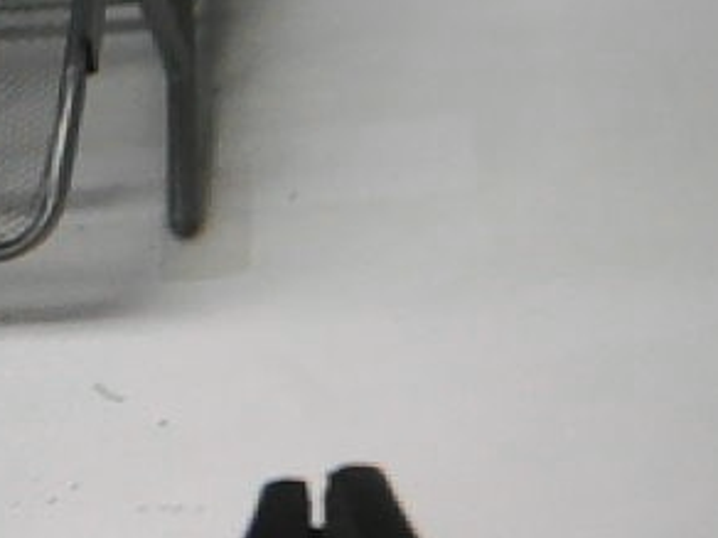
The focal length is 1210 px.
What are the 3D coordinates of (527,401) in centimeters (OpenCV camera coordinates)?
(4.9, 3.8, 35.4)

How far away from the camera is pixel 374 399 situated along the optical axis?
0.362 m

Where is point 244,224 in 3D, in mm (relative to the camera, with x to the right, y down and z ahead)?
(-37, -14, 394)

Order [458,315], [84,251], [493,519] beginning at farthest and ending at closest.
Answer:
[84,251] > [458,315] > [493,519]

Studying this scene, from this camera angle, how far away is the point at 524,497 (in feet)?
1.124

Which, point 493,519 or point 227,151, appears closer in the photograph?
point 493,519

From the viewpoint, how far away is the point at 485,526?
1.118 ft

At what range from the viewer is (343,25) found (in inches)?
16.59

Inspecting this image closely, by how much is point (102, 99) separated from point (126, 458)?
0.132 m

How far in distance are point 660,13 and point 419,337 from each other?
13.8cm

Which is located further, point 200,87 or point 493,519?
point 200,87

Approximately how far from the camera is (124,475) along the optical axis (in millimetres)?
364

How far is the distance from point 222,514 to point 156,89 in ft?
0.506

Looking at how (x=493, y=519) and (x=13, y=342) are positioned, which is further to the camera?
(x=13, y=342)

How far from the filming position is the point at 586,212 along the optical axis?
0.377m

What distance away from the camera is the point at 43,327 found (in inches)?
15.30

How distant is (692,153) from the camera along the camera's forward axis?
380mm

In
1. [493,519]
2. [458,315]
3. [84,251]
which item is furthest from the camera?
[84,251]

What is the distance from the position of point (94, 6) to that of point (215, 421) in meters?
0.128

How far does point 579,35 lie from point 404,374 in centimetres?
13.1

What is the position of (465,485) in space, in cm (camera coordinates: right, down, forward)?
(3.0, 6.1, 34.7)

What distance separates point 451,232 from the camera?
381mm

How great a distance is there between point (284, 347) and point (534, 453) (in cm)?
8.2
